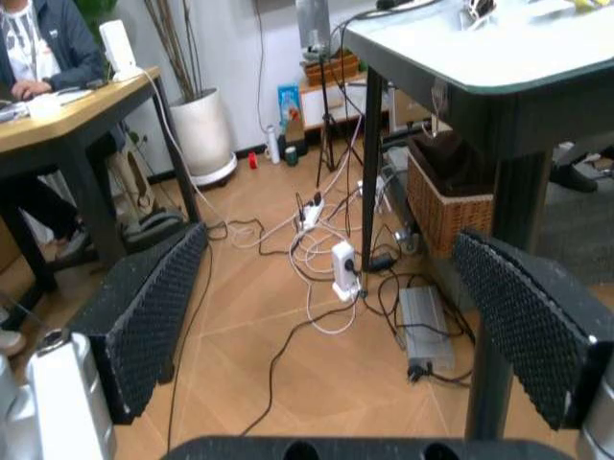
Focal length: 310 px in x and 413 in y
what depth is the surface at [300, 50] at
Round it. Write numbers in words. Answer: Two hundred forty-three centimetres
how much farther is the surface at [301, 355] compared to the surface at [417, 80]
Round it. Write numbers in words. Answer: Seventy-eight centimetres
What's nearer the camera in this picture, the surface at [403, 277] or the surface at [392, 162]? Answer: The surface at [403, 277]
